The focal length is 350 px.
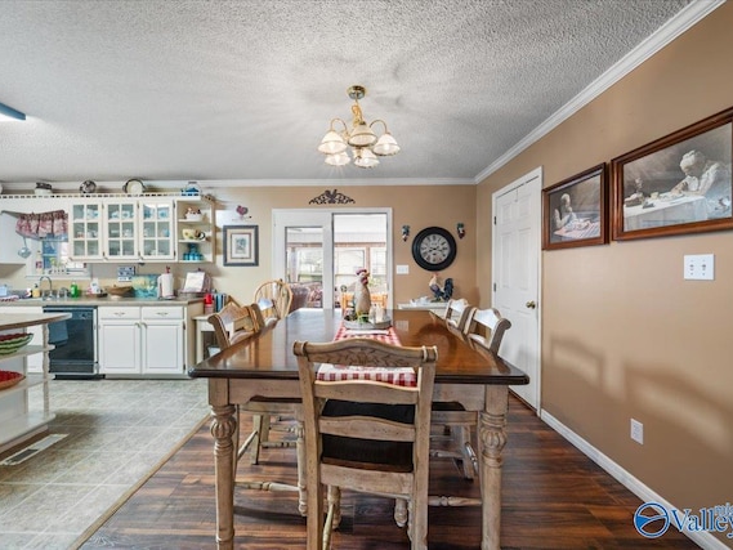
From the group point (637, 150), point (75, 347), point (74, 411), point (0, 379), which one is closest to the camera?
point (637, 150)

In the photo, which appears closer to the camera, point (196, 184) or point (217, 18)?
point (217, 18)

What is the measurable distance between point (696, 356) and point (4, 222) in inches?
254

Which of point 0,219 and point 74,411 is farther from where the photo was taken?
point 0,219

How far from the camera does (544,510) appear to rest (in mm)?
1787

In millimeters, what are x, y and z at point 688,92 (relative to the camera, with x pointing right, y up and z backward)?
(1452, 827, -1616)

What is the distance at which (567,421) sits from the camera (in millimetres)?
2543

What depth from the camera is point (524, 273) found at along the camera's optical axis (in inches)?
125

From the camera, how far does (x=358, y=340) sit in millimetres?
1044

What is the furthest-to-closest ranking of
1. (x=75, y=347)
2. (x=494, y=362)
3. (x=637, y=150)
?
(x=75, y=347), (x=637, y=150), (x=494, y=362)

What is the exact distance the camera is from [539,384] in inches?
114

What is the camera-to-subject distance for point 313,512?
3.99ft

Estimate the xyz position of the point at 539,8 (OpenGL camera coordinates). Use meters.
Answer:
(0.76, 1.18, -1.56)

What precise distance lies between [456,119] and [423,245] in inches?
76.1

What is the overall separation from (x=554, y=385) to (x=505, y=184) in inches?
77.5

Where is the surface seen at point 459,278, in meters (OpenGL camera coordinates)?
(1.17, -0.05, -4.44)

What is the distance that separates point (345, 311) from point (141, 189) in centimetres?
342

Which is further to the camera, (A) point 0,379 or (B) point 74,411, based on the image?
(B) point 74,411

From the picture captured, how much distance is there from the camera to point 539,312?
2.90 meters

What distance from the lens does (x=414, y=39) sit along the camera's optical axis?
1731 mm

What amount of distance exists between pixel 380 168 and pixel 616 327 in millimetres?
2734

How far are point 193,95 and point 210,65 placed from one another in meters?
0.43

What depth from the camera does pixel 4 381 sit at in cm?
228
